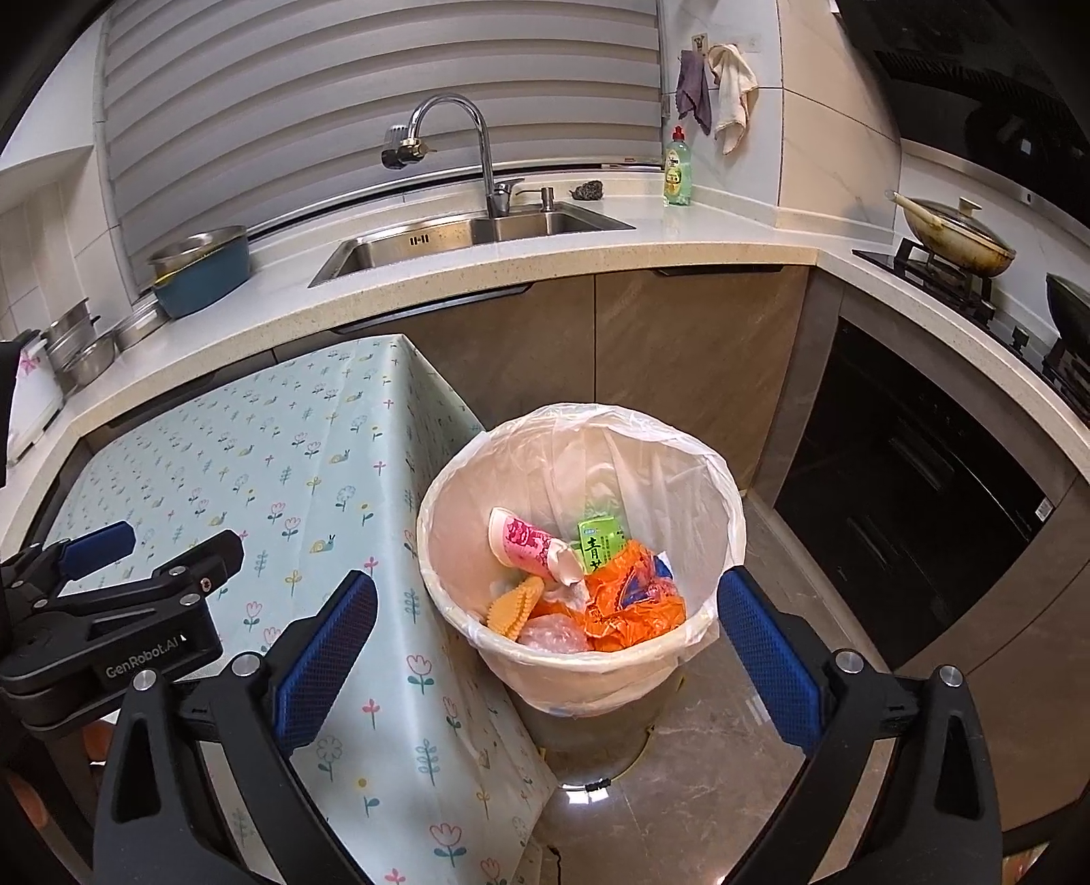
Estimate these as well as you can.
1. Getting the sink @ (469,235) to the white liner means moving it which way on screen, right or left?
Right
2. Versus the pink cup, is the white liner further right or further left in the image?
Right
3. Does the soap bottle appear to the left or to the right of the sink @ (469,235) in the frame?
Right
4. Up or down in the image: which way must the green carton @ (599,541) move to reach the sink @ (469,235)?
Up
